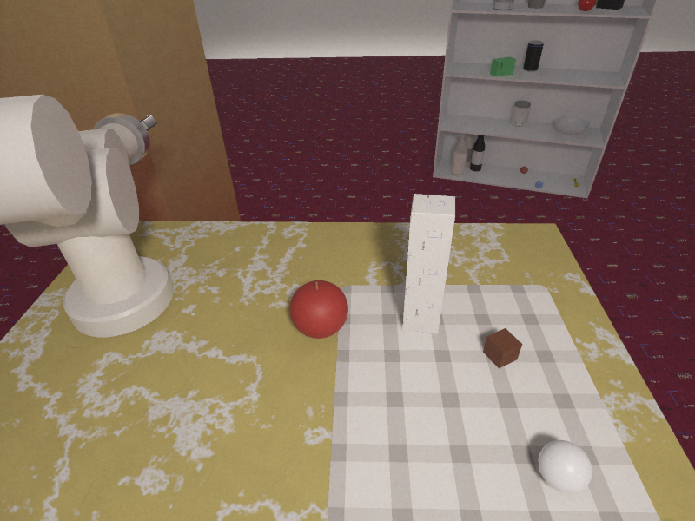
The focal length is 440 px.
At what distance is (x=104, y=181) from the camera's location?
1.505ft

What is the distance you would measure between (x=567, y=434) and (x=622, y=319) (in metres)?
1.33

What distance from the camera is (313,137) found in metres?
2.86

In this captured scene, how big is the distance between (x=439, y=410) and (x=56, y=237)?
0.45 metres

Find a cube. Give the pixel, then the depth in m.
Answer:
[502,347], 0.488 m

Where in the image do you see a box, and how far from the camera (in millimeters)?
[427, 260], 475 millimeters

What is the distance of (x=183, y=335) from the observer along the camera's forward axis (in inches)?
21.80

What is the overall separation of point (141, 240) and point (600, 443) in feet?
2.25

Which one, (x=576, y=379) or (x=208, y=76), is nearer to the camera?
(x=576, y=379)

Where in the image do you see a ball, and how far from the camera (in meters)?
[565, 466], 0.372 meters

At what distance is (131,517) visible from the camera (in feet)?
1.27

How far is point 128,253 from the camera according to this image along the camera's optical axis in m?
0.54

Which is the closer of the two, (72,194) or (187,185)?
(72,194)

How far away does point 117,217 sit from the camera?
47.4cm

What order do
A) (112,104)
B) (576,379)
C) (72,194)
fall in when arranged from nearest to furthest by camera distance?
(72,194) < (576,379) < (112,104)

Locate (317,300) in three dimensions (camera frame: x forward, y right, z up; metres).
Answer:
(0.505, -0.034, -0.046)

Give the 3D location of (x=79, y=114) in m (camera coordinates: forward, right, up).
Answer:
(1.067, -0.652, 0.356)

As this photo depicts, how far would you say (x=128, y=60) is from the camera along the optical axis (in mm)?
1020

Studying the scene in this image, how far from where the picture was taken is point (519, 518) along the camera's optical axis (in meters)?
0.38

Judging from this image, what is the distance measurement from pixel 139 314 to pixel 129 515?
9.30 inches
